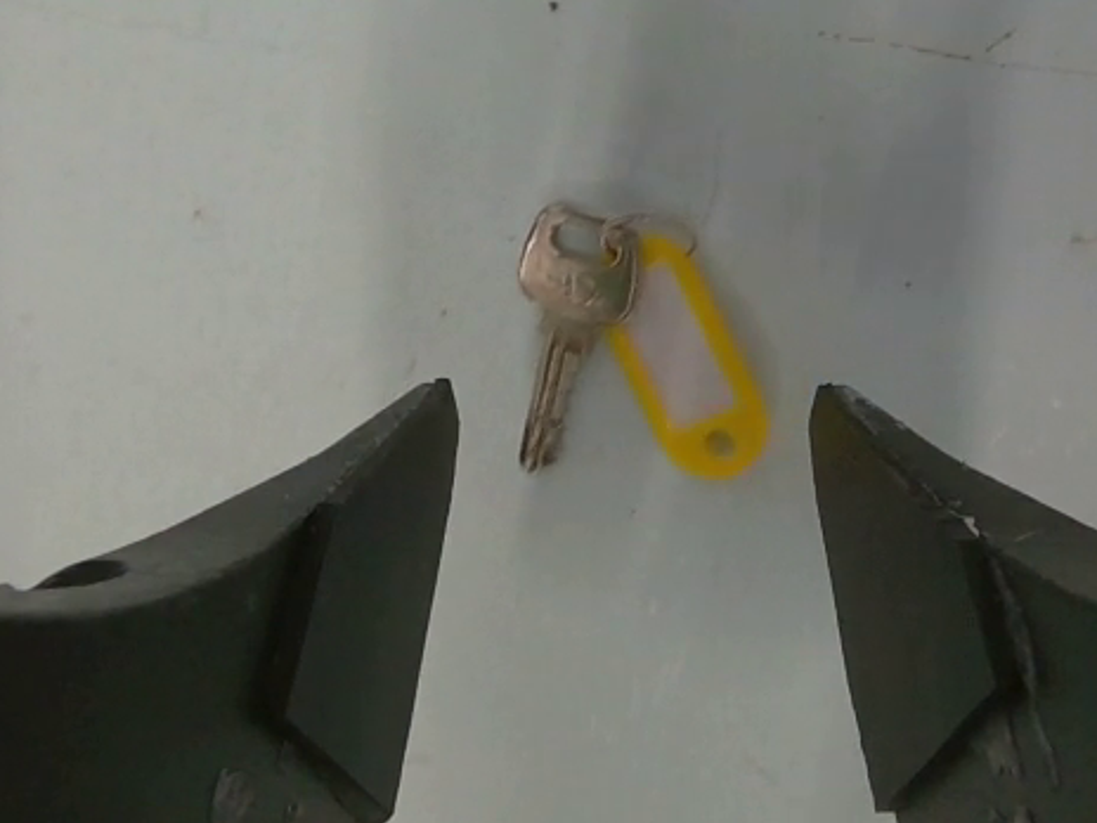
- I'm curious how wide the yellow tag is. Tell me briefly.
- About 0.9 inches, judging by the image.
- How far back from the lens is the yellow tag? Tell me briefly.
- Looks like 7.3 inches.
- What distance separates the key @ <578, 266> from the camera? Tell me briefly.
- Somewhere near 7.5 inches.
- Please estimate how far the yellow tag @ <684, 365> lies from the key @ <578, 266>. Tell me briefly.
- It's about 1.2 inches.
